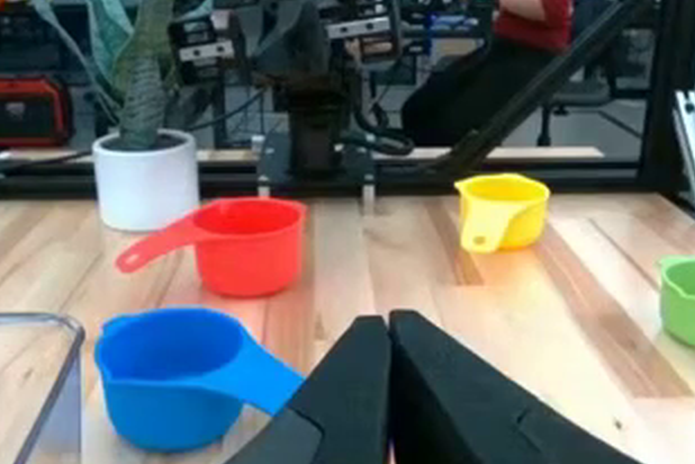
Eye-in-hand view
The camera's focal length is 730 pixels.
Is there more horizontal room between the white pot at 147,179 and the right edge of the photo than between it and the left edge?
yes
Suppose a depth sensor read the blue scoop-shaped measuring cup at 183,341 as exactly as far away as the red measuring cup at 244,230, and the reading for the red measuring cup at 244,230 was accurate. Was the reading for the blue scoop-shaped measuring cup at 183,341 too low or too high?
too high
